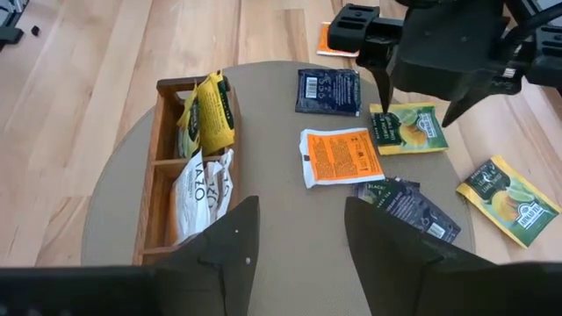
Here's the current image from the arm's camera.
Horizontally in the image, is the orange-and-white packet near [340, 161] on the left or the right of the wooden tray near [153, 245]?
right

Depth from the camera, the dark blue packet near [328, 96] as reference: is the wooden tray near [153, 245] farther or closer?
closer

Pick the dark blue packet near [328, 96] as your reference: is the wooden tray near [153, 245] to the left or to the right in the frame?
left

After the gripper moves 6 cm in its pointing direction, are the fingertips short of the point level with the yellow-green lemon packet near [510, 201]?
yep

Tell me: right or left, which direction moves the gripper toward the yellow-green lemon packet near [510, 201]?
right

